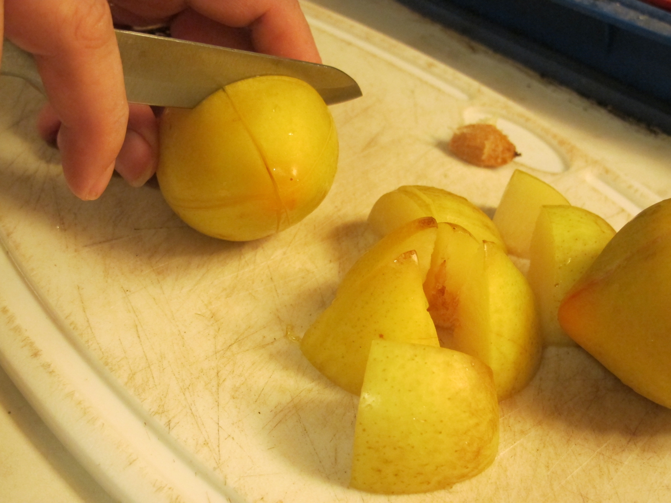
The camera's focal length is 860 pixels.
the cut plum wedge at <483, 308> real-world length (centimeters) ... 5
width of the whole yellow plum at <249, 157> in scene (centimeters) ... 5
distance the whole yellow plum at <249, 157> to the cut plum wedge at <483, 308> (centimeters) ... 7
the cut plum wedge at <483, 308> distance from lens (centimeters) ... 21
